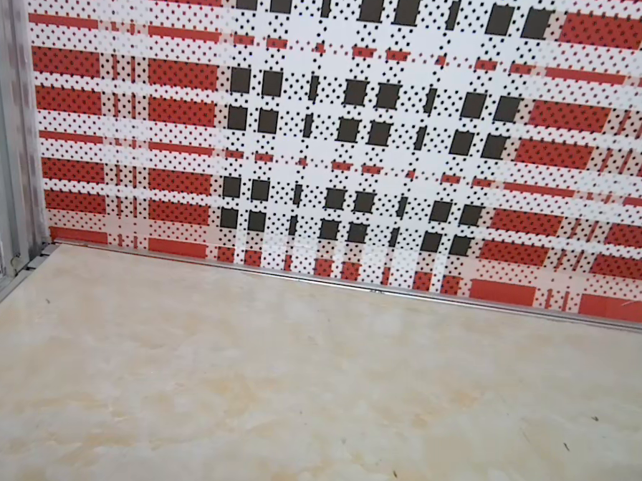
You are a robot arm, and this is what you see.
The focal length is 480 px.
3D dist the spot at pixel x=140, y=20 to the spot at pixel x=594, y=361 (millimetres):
502
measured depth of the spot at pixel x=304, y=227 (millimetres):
538
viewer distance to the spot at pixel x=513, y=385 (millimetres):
422
